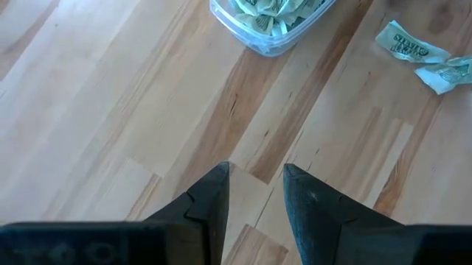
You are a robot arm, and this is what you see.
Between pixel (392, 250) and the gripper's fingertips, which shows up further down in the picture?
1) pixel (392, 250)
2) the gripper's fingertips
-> 1)
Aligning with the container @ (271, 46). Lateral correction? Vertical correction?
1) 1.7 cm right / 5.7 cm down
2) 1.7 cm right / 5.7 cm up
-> 2)
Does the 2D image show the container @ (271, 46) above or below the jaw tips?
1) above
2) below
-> 1)
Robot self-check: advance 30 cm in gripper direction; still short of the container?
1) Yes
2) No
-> 2)
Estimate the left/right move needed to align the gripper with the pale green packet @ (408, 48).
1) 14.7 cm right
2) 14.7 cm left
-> 1)
